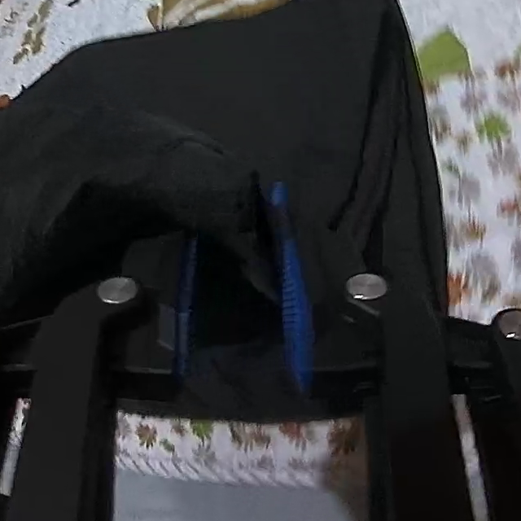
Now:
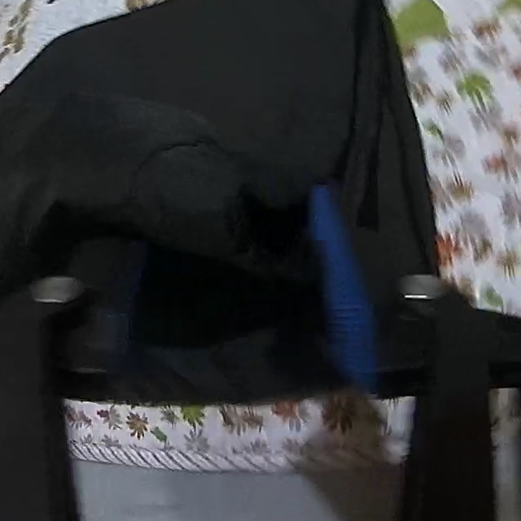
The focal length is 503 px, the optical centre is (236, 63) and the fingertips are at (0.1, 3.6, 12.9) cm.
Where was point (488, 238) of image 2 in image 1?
[497, 281]
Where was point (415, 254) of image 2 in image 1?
[425, 289]
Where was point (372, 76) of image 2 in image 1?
[389, 105]
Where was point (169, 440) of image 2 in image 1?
[177, 452]
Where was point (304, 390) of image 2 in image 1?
[311, 412]
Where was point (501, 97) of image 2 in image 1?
[519, 141]
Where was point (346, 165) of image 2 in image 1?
[355, 194]
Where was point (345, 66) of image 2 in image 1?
[362, 93]
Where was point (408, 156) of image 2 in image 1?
[424, 193]
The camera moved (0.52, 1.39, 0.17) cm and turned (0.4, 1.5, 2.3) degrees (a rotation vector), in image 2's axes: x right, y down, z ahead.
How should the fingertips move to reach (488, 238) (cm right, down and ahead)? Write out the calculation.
In image 1: (497, 281)
Lens distortion: too large to triangulate
Depth by eye ≈ 14.3 cm
Right of the camera ≈ 8.3 cm
Down from the camera ≈ 5.8 cm
From the fingertips = (right, down, depth) − fingertips = (8.3, 5.8, 14.3) − (0.1, 3.6, 12.9) = (8.2, 2.2, 1.4) cm
Would closing now pinch that exact spot? no
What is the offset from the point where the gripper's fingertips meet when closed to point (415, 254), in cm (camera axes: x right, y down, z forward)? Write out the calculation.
In image 1: (425, 289)
Lens distortion: too large to triangulate
Depth by eye ≈ 14.9 cm
Right of the camera ≈ 5.9 cm
Down from the camera ≈ 6.3 cm
From the fingertips = (right, down, depth) − fingertips = (5.9, 6.3, 14.9) − (0.1, 3.6, 12.9) = (5.8, 2.7, 2.0) cm
Would closing now pinch that exact spot? no
